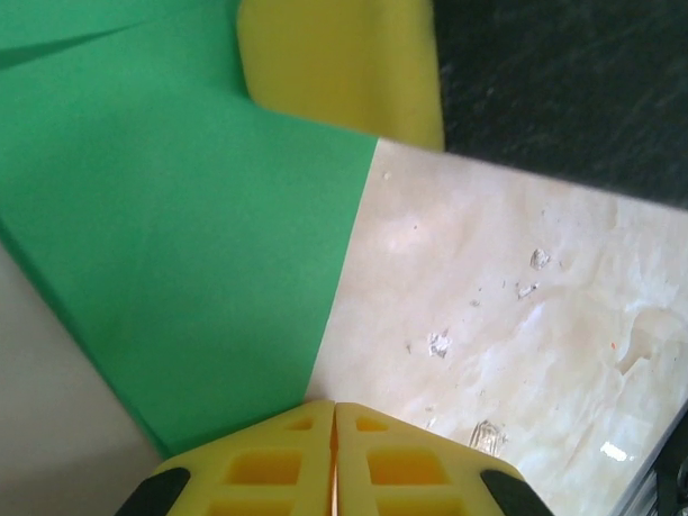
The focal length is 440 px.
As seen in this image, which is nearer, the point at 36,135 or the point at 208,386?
the point at 36,135

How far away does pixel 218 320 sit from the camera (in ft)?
0.248

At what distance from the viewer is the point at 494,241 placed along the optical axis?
12.0cm

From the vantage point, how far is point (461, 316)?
0.383 feet

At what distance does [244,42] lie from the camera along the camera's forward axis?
0.067 m

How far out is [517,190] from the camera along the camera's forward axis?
0.405 feet

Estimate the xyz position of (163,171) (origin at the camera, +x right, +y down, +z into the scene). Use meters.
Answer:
(-0.027, -0.013, 0.066)

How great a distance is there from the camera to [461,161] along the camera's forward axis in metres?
0.108

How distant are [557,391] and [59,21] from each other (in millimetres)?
168

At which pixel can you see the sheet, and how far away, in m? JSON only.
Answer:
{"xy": [182, 237], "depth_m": 0.069}

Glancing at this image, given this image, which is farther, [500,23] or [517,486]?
[517,486]

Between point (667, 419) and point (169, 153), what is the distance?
0.917ft

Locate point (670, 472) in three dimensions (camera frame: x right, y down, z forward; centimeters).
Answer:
(17.2, 11.3, 23.5)

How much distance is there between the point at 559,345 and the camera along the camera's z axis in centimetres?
15.1

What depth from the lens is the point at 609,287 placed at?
168 mm

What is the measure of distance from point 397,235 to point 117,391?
6.2 cm

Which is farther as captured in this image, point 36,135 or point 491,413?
point 491,413

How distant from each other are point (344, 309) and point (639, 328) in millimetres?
162
